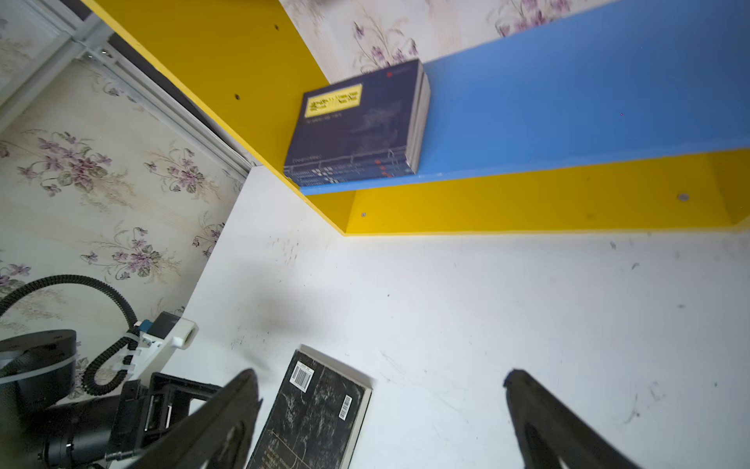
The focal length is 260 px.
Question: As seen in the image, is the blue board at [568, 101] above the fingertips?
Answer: Yes.

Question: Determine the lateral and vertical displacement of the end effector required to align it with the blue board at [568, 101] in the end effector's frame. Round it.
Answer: Move the gripper 19 centimeters to the right and 8 centimeters up.

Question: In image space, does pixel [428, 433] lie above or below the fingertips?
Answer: In the picture, pixel [428, 433] is below the fingertips.

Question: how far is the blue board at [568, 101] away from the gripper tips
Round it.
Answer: The gap is 31 centimeters.

